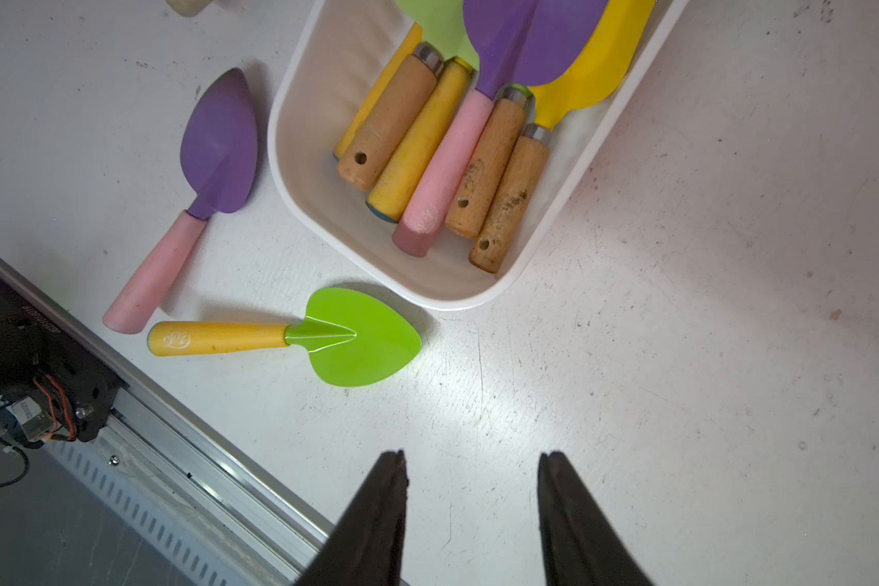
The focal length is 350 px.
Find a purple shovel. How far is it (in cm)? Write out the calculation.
Pixel: (218, 150)
Edges: (146, 322), (248, 89)
Span in the image = sqrt((248 - 146)**2 + (322 - 89)**2) = 254 px
True span ~ 19.5 cm
Distance = focal length * true span / span in the image = 350 * 19.5 / 254 = 26.9 cm
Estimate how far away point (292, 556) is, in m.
0.30
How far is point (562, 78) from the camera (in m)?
0.21
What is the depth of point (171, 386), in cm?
31.2
